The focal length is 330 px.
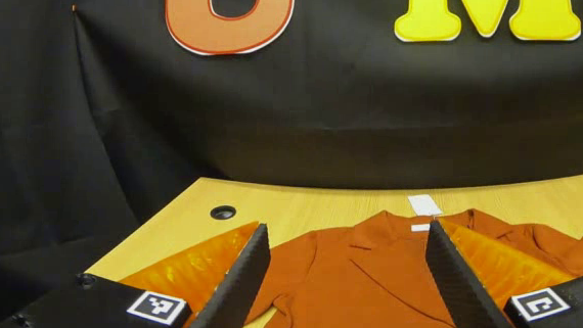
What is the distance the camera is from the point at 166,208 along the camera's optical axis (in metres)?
0.685

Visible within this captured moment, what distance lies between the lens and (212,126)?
680 millimetres

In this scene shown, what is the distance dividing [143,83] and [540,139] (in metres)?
0.846

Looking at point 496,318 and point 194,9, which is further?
point 194,9

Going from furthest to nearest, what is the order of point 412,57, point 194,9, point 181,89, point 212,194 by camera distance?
point 212,194, point 181,89, point 194,9, point 412,57

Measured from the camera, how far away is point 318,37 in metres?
0.514

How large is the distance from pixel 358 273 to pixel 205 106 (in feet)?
1.501

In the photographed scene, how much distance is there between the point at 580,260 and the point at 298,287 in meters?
0.412

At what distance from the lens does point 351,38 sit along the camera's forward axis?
497 millimetres

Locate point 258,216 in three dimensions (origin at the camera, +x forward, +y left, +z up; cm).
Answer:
(63.5, 6.7, -11.7)

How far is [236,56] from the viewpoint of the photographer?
1.883 feet

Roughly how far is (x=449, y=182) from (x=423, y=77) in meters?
0.269

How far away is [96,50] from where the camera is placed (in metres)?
0.658

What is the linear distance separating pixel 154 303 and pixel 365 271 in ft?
1.304

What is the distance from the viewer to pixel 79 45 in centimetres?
64.4

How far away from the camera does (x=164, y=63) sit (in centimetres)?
62.4

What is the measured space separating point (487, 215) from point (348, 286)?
0.868 feet

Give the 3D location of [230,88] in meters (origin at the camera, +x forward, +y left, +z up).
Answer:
(0.606, 0.120, 0.159)

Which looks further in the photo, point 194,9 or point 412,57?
point 194,9

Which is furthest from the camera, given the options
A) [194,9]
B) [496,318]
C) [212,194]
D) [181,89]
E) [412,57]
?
[212,194]

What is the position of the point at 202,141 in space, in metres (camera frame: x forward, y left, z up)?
(0.727, 0.204, 0.050)

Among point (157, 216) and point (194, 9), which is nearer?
point (194, 9)

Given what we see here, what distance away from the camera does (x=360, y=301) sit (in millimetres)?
388
